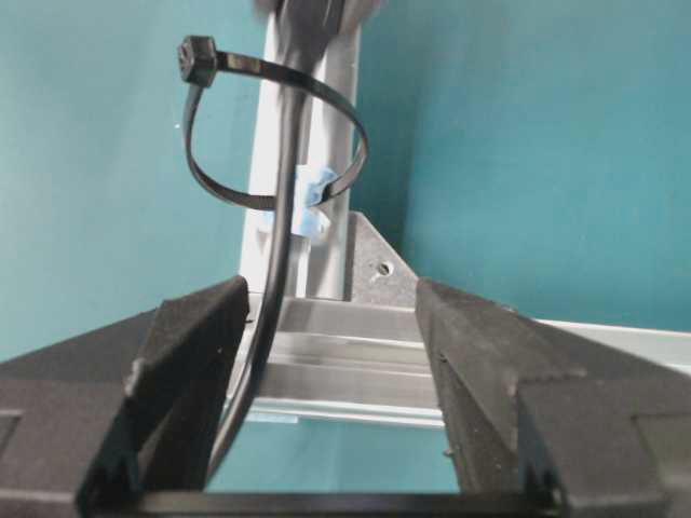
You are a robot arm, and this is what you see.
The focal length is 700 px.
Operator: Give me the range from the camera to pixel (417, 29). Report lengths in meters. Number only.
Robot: 0.262
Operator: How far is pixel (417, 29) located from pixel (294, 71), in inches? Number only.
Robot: 5.2
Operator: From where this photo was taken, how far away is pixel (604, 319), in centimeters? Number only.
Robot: 23.1
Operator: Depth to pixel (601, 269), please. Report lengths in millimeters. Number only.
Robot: 237
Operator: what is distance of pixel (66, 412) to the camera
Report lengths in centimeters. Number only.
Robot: 7.3
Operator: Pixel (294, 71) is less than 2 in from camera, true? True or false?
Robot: False.
